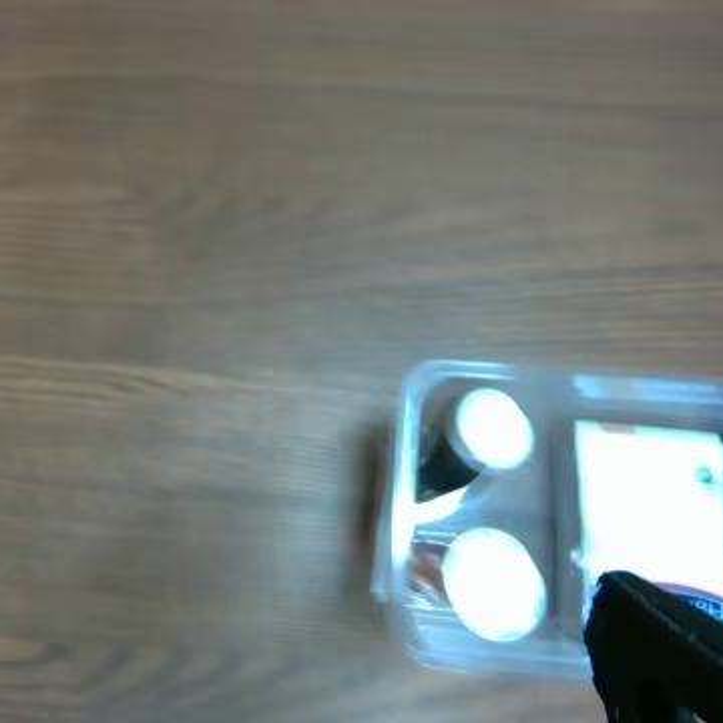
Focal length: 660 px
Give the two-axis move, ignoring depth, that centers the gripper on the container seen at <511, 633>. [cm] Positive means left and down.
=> (-8.5, 11.8)
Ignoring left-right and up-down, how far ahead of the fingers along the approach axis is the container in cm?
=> 9.6
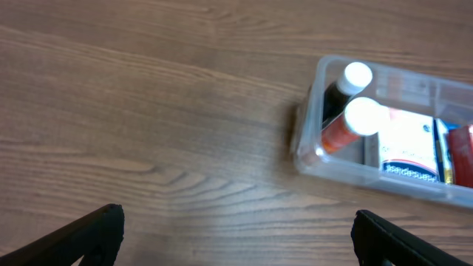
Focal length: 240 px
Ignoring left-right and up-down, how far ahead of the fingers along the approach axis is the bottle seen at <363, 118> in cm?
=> 12.0
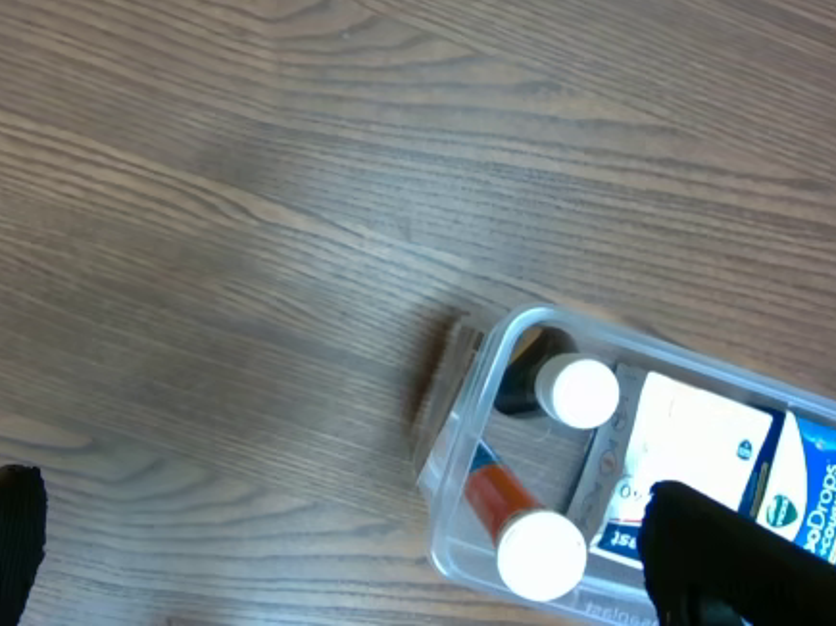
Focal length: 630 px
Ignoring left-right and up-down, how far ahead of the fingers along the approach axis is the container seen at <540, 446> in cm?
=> 22.7
